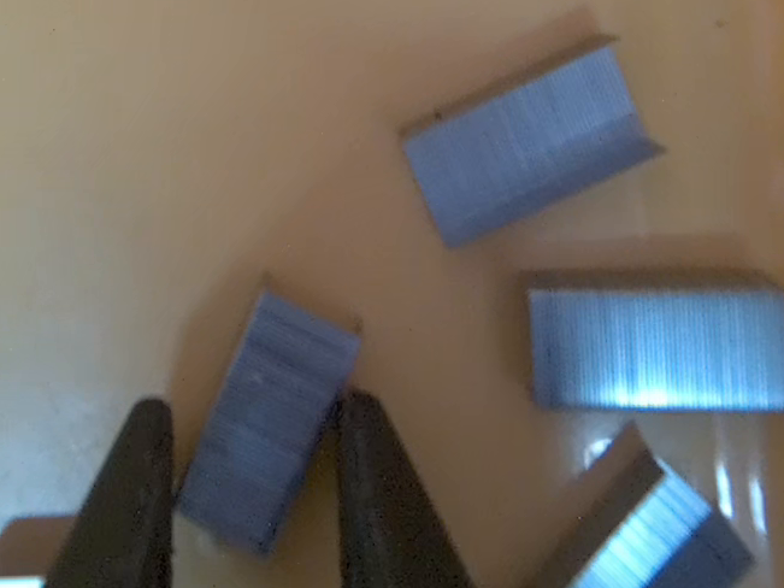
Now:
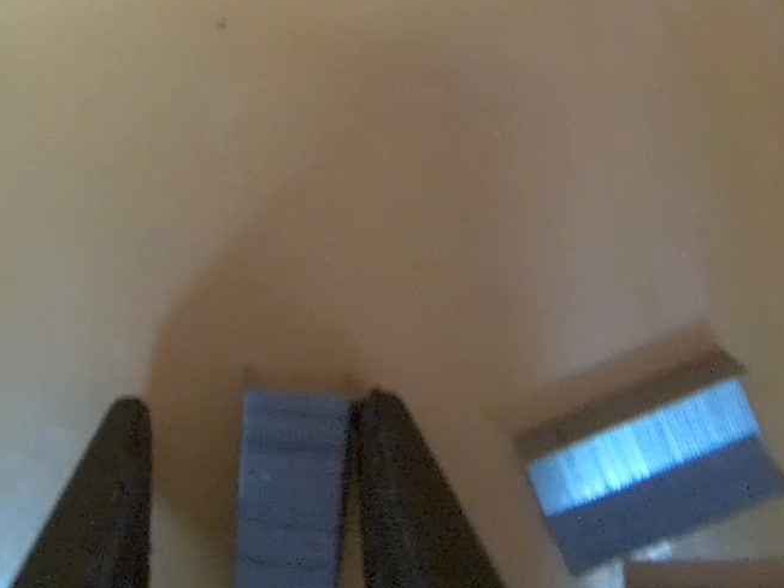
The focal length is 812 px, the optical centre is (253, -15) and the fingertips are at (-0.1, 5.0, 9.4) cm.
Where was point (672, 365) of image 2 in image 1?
[553, 52]
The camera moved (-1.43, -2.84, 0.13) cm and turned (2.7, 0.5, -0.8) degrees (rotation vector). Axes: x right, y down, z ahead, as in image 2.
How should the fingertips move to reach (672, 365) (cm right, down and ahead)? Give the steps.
Same point in image 1: (553, 52)
Lens distortion: small
Corrected for the turn = (553, 52) rotated by (-2.7, -0.5, 0.8) degrees = (545, 95)
Shift in y = 95 - 365 = -270 px
Pixels from centre = 95 - (-15) = 110 px
Depth = (focal length * move down - pixels from centre * move ahead) / shift = (812 * (-2.84) - 110 * 0.13) / (-270) = (-2306.08 - 14.3) / (-270) = -2320.38 / (-270) = 8.6 cm
Right of the camera ~ 4.4 cm
Down from the camera ~ 3.8 cm
Offset = (right, down, depth) - fingertips = (4.4, 3.8, 8.6) - (-0.1, 5.0, 9.4) = (4.5, -1.2, -0.8) cm
Between the fingers? maybe
